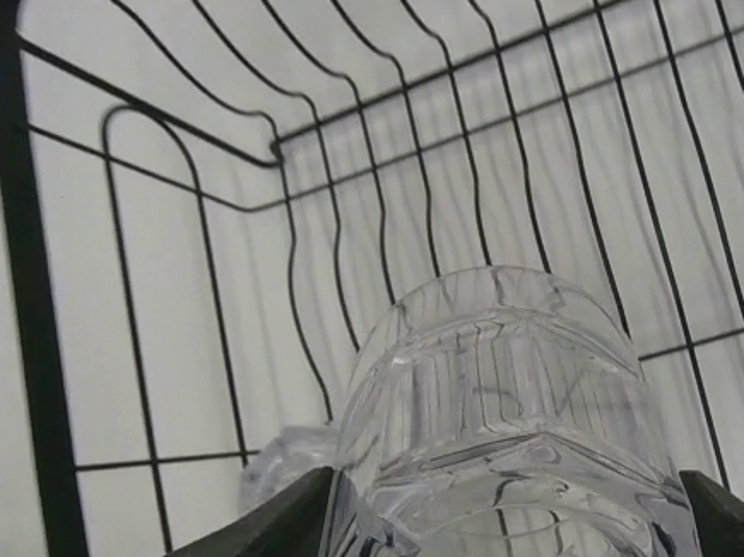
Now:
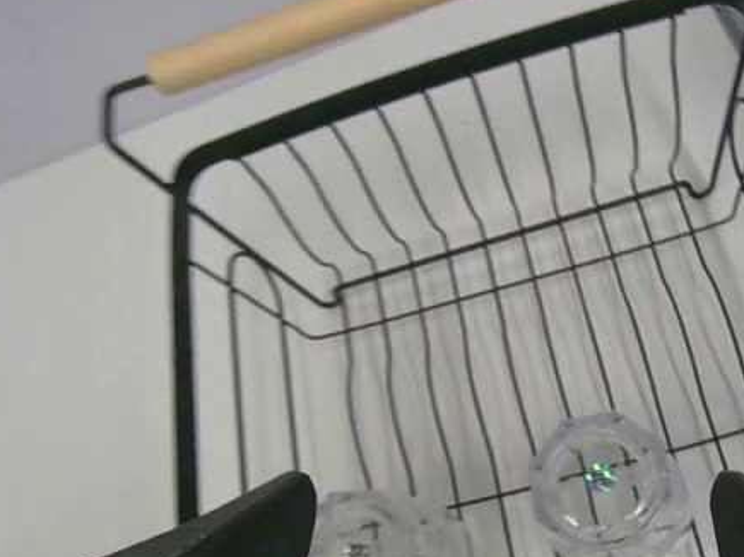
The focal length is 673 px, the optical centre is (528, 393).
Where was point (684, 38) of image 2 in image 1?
out of view
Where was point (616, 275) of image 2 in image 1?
[622, 103]
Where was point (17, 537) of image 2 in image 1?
out of view
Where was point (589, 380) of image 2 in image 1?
[585, 251]
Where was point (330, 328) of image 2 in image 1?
[270, 197]
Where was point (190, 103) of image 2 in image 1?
out of view
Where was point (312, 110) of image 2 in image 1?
out of view
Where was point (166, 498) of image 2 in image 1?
[113, 406]
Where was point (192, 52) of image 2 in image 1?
out of view
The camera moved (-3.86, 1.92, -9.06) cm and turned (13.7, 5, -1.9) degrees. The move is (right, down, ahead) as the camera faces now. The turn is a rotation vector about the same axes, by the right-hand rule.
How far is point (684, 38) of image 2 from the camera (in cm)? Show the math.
In image 1: out of view, so can't triangulate
Depth ≈ 48.8 cm
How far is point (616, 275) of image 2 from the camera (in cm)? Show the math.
In image 1: (622, 103)
Lens distortion: small
Corrected for the turn = (622, 103) rotated by (-13.7, -5, 1.9) degrees = (564, 283)
Disparity in x = 564 - 616 = -52 px
Pixels from centre = 564 - 528 = 36 px
Depth = (focal length · move right - pixels from centre · move ahead) / disparity = (673 · (-3.86) - 36 · (-9.06)) / (-52) = (-2597.78 - (-326.16)) / (-52) = -2271.62 / (-52) = 43.7 cm
